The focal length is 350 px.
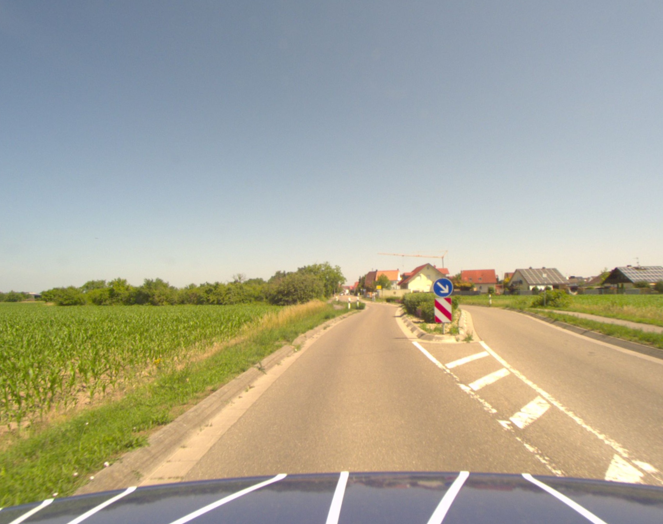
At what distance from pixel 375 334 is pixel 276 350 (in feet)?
17.1

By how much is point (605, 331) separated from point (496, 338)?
3.38 metres

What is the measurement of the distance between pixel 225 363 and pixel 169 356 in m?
3.64

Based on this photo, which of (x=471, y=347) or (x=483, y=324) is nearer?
(x=471, y=347)

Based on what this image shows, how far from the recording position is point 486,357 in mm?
8231

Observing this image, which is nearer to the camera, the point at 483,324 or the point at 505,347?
the point at 505,347

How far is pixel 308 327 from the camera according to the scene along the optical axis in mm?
15905

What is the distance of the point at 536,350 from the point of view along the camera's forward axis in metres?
9.06

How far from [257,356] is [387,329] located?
8035 mm

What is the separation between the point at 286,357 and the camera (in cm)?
914

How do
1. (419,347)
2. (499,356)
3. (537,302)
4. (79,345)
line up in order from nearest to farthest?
(499,356) → (419,347) → (79,345) → (537,302)

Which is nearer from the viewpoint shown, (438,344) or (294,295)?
(438,344)

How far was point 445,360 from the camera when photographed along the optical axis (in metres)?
7.90

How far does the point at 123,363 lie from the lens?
9885mm

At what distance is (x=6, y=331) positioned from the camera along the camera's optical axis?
66.8 feet

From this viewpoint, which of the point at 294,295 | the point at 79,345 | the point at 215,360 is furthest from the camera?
the point at 294,295

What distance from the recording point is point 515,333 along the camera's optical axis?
12.5m

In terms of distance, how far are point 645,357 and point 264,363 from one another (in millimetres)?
8777

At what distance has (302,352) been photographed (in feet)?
34.0

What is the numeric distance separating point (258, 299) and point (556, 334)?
67537 mm

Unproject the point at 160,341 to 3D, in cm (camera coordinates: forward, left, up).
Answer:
(1349, 647, -303)

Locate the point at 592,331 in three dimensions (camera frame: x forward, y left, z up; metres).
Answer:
(11.29, -8.71, -2.29)

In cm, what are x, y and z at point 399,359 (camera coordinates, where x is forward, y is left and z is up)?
(833, -165, -234)
